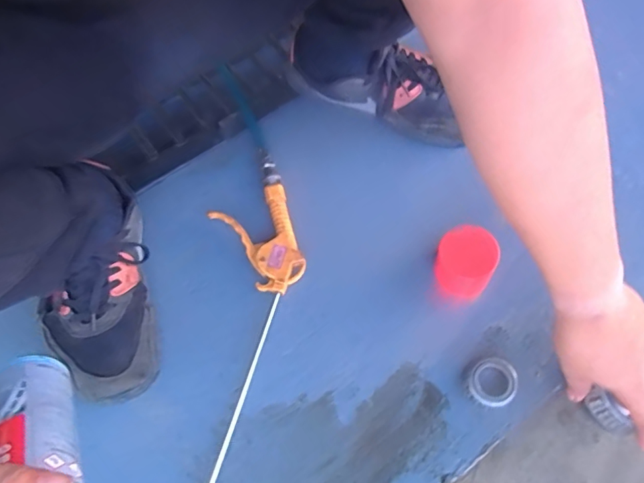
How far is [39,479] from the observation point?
0.964 feet

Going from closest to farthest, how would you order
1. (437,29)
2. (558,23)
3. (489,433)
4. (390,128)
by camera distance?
(558,23)
(437,29)
(489,433)
(390,128)

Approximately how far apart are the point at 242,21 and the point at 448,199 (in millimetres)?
318

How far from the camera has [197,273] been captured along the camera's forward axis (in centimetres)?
58.2

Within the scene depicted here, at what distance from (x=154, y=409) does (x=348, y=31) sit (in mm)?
438

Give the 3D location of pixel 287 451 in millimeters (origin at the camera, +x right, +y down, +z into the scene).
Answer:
(-34, 209, 480)

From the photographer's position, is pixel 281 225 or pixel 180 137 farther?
pixel 180 137

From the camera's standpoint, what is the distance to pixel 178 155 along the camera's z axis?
656mm

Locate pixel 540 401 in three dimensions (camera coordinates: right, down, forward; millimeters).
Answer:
(223, 163, 471)

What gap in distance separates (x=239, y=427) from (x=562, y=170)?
0.385 meters

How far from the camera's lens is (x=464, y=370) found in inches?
19.38

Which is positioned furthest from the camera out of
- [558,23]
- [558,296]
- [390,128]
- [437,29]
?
[390,128]

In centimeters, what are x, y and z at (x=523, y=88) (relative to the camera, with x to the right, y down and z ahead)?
(12.3, -9.3, 28.3)

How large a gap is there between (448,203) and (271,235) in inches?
8.76

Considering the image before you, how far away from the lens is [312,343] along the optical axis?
20.89 inches

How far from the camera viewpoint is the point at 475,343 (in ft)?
1.664

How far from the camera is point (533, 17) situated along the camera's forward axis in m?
0.264

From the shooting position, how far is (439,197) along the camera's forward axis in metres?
0.596

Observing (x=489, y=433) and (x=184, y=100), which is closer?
(x=489, y=433)

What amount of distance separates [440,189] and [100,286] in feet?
1.312

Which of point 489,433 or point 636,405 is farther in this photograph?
point 489,433

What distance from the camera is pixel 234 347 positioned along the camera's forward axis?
1.755 ft

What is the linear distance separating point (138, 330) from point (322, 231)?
23.8cm
